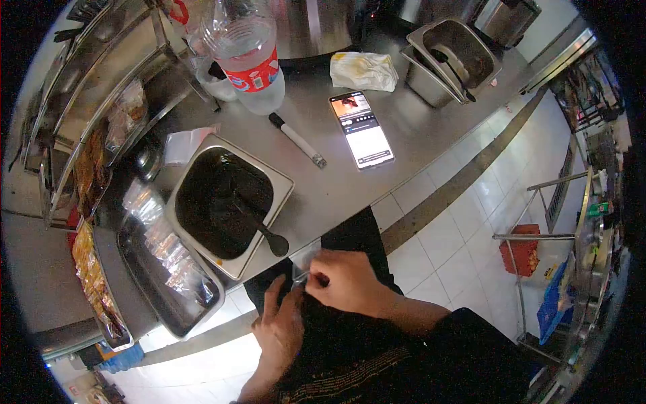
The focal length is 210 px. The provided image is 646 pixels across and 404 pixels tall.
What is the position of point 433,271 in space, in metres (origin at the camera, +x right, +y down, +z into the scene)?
(0.749, 0.472, 1.162)

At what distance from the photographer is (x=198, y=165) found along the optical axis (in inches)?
10.93

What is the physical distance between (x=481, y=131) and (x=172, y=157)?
204.6 centimetres

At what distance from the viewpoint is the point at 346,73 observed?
14.59 inches

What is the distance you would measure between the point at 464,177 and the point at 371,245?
1.222 metres

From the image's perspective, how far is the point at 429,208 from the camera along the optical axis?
3.997ft

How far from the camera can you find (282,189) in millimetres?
267

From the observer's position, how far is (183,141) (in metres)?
0.370

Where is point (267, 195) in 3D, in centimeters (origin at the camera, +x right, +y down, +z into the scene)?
(-6.8, -0.5, 26.9)

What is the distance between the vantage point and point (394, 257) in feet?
3.722

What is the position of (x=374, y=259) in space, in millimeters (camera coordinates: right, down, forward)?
(147, 161, 530)

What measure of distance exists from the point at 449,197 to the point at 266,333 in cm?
139.2

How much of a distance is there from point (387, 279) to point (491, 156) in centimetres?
166.6

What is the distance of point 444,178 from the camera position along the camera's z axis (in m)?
1.228

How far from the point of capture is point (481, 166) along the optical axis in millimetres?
1305

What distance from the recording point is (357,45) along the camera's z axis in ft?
1.252

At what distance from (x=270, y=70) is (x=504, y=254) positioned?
6.578 feet
